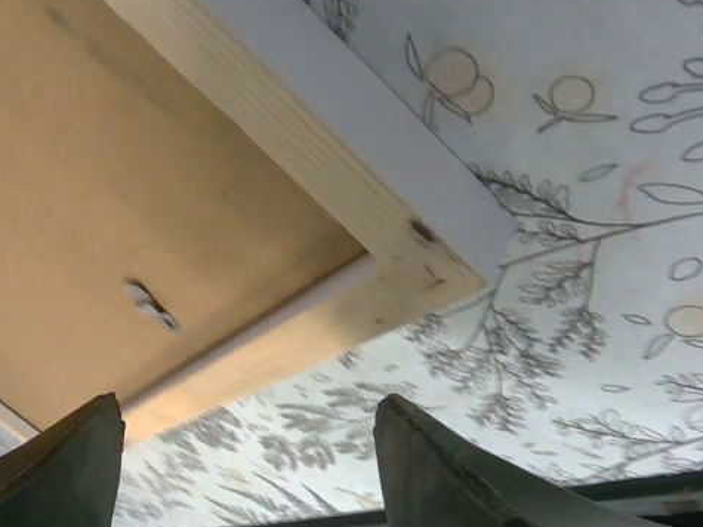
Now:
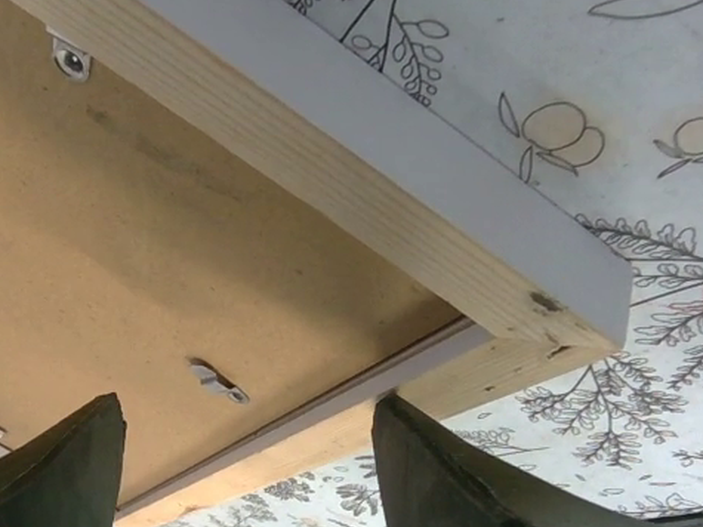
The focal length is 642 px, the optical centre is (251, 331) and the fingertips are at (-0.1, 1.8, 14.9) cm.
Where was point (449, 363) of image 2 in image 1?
[347, 293]
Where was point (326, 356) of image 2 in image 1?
[247, 284]
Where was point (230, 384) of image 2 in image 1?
[161, 308]
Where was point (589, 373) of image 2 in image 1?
[482, 330]
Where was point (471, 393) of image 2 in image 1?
[364, 324]
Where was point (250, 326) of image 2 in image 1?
[181, 248]
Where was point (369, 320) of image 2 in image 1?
[284, 249]
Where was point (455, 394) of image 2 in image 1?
[352, 326]
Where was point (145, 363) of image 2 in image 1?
[88, 281]
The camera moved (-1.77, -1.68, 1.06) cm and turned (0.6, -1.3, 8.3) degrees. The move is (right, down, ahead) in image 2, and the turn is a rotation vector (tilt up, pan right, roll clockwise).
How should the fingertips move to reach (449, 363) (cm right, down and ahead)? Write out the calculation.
In image 1: (347, 293)
Lens distortion: small
Without the rotation = (347, 293) rotated by (-0.6, 1.3, -8.3) degrees = (356, 285)
Parallax in x = 356 − 449 = -93 px
Pixels from centre = 356 − 251 = 105 px
Depth = (focal length × move right − pixels from centre × move ahead) ÷ parallax = (642 × (-1.77) − 105 × 1.06) ÷ (-93) = (-1136.34 − 111.3) ÷ (-93) = -1247.64 ÷ (-93) = 13.4 cm
Right of the camera = (x − centre x) × depth ÷ focal length = (449 − 251) × 13.4 ÷ 642 = 4.1 cm
Down from the camera = (y − centre y) × depth ÷ focal length = (363 − 331) × 13.4 ÷ 642 = 0.7 cm
Offset = (right, down, depth) − fingertips = (4.1, 0.7, 13.4) − (-0.1, 1.8, 14.9) = (4.2, -1.1, -1.5) cm
Would the fingertips close on that exact spot? no
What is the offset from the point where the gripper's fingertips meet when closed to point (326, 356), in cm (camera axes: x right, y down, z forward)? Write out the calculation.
In image 1: (247, 284)
Lens distortion: small
Without the rotation = (247, 284) rotated by (-0.6, 1.3, -8.3) degrees = (255, 291)
Parallax in x = 255 − 326 = -71 px
Pixels from centre = 255 − 251 = 4 px
Depth = (focal length × move right − pixels from centre × move ahead) ÷ parallax = (642 × (-1.77) − 4 × 1.06) ÷ (-71) = (-1136.34 − 4.24) ÷ (-71) = -1140.58 ÷ (-71) = 16.1 cm
Right of the camera = (x − centre x) × depth ÷ focal length = (326 − 251) × 16.1 ÷ 642 = 1.9 cm
Down from the camera = (y − centre y) × depth ÷ focal length = (356 − 331) × 16.1 ÷ 642 = 0.6 cm
Offset = (right, down, depth) − fingertips = (1.9, 0.6, 16.1) − (-0.1, 1.8, 14.9) = (2.0, -1.2, 1.2) cm
Would the fingertips close on that exact spot? no
